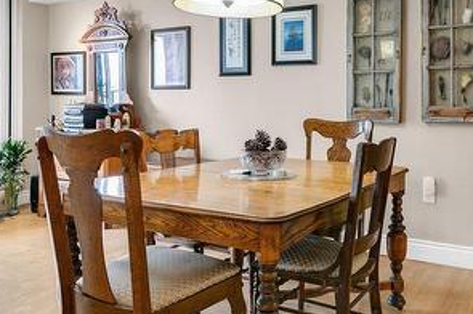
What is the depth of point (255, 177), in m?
2.222
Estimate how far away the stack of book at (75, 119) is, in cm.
446.1
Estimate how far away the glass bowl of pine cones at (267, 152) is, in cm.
217.6
